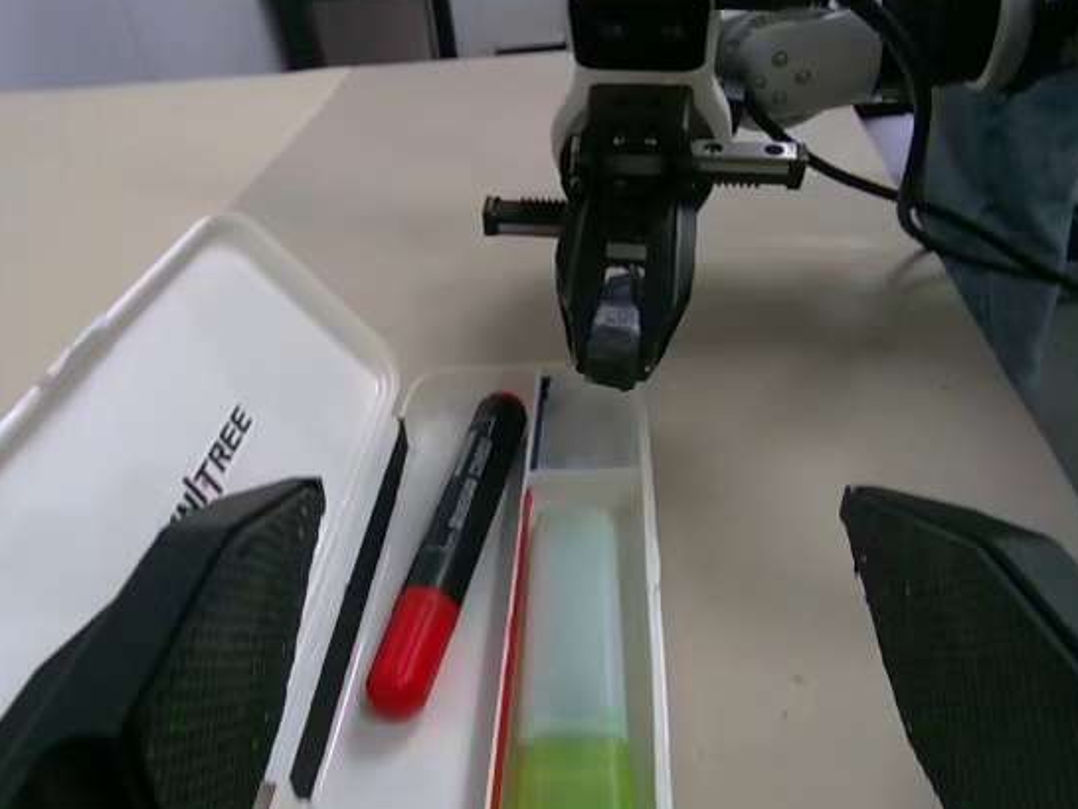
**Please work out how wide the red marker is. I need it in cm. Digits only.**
1.7

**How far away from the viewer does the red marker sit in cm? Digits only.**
22.3

